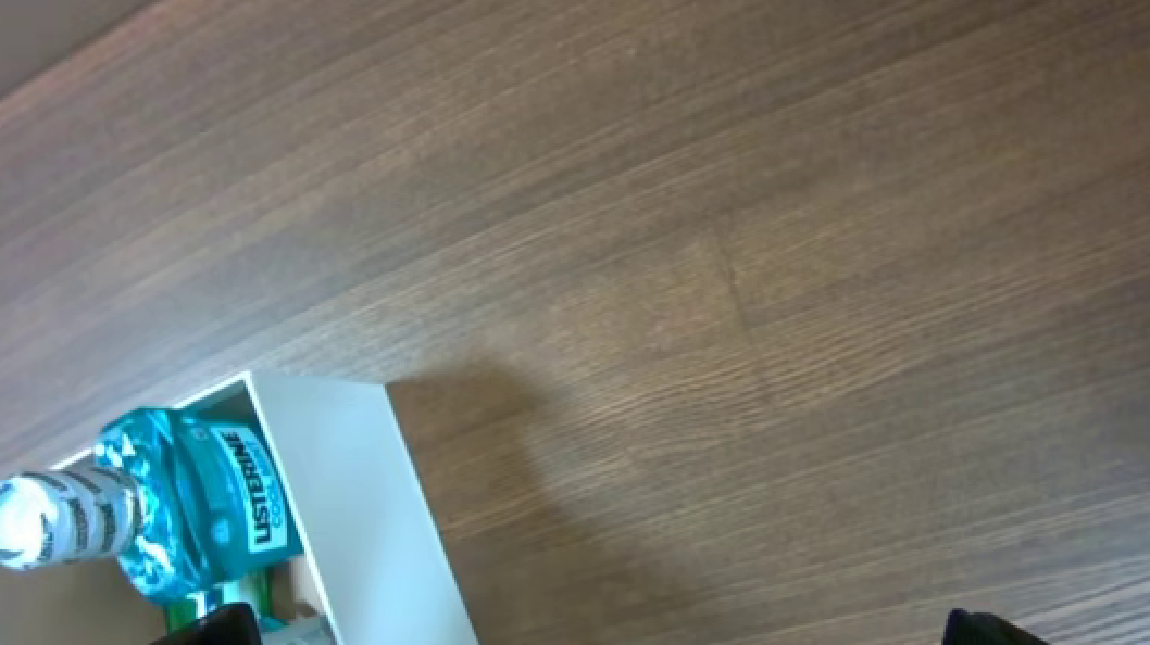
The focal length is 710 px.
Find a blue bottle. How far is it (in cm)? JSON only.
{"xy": [175, 507], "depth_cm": 26.0}
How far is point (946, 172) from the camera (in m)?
0.329
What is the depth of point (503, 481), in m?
0.370
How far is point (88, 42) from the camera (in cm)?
45.0
